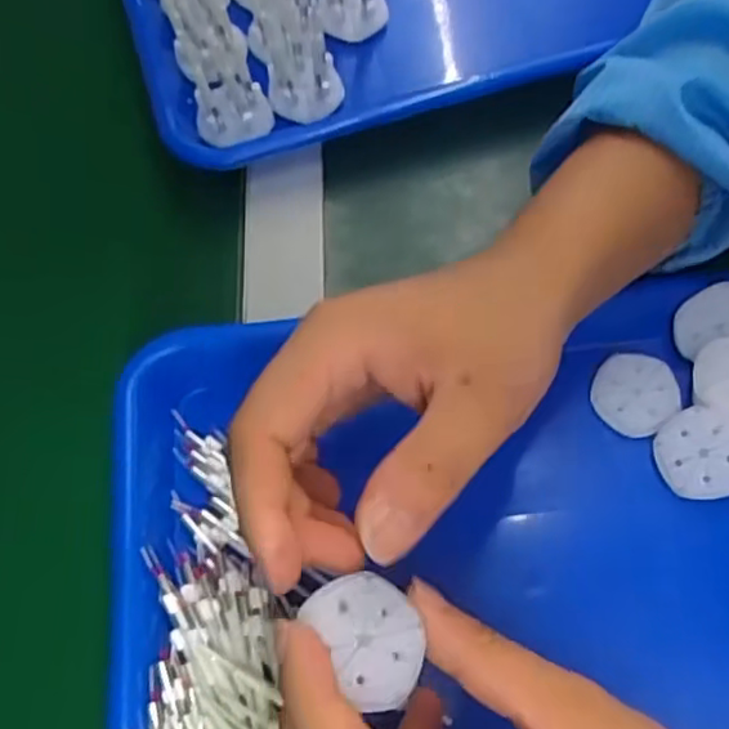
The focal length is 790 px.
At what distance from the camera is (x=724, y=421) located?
32.9 cm

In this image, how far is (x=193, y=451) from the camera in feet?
1.143

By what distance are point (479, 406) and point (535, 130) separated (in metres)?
0.242

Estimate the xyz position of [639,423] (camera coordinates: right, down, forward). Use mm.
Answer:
(122, 26, 341)

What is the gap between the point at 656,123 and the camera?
0.980 ft

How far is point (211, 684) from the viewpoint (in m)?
0.303

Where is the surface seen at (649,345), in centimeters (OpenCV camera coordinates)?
(13.1, -0.9, 35.5)

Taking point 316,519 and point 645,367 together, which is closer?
point 316,519

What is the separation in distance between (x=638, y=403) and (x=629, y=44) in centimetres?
15.7

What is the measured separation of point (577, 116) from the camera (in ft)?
1.056

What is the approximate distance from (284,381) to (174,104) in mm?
240

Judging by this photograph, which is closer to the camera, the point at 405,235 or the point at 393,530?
the point at 393,530

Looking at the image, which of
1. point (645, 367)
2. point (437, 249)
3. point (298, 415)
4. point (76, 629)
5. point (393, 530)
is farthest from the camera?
point (76, 629)

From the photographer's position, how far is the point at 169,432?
1.164ft

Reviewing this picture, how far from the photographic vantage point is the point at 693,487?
32.8 centimetres

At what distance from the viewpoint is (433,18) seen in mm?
454

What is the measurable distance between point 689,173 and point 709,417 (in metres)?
0.103

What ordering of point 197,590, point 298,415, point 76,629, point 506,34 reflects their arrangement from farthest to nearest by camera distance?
point 76,629 > point 506,34 > point 197,590 > point 298,415

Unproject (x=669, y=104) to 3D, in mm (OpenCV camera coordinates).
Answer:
(116, -99, 297)

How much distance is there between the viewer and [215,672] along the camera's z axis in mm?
305

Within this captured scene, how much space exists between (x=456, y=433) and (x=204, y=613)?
14.2cm

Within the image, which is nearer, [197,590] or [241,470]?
[241,470]

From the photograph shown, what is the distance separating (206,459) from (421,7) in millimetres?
288
